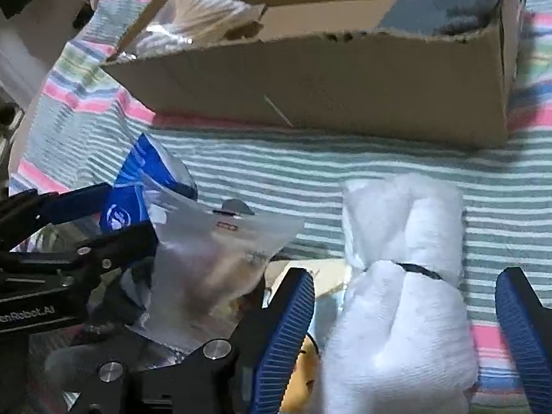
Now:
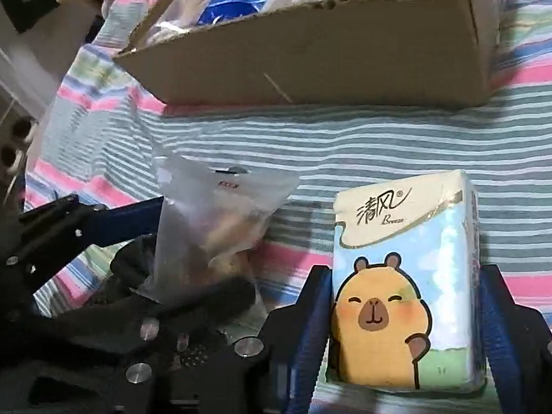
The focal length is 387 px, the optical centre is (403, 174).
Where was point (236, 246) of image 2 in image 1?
[235, 292]
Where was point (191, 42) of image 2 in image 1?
[186, 59]
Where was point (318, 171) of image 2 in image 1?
[324, 210]
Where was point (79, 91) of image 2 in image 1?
[65, 89]
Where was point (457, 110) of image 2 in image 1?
[473, 152]
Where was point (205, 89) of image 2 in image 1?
[198, 105]
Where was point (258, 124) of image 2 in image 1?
[257, 149]
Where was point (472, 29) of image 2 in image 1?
[502, 76]
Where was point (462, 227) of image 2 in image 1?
moved
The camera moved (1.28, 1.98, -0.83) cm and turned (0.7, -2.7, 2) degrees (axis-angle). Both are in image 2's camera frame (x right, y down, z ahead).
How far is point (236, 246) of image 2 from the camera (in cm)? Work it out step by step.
In image 1: (235, 292)
Lens distortion: too large to triangulate
Depth by eye ≈ 15.3 cm
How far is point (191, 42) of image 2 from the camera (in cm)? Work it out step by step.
In image 1: (186, 59)
Lens distortion: too large to triangulate
Depth by eye ≈ 17.3 cm
